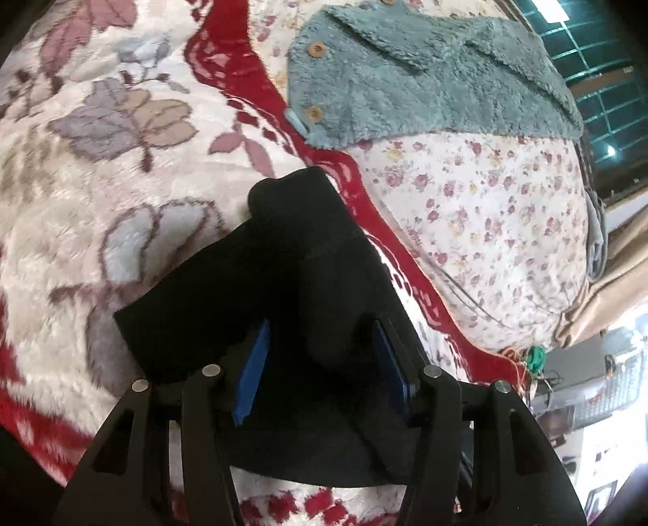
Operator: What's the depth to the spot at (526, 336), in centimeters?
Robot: 58.8 cm.
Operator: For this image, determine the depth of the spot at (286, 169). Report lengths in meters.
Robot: 0.240 m.
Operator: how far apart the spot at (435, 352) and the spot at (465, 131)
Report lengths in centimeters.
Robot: 38.8 cm.
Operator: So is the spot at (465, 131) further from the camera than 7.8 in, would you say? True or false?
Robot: True.
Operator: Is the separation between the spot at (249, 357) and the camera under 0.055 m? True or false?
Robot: False.
